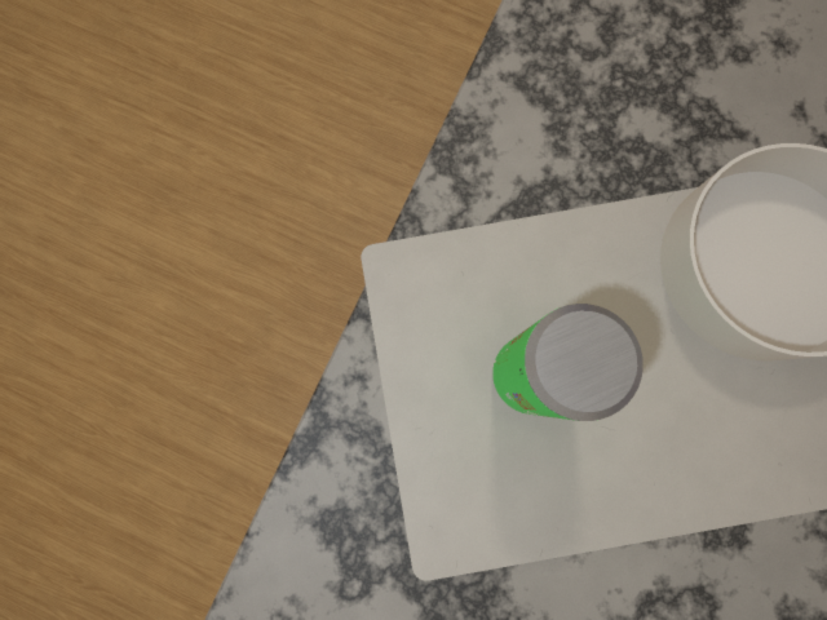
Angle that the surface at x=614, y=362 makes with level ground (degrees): 0
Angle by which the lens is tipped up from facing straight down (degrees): 9
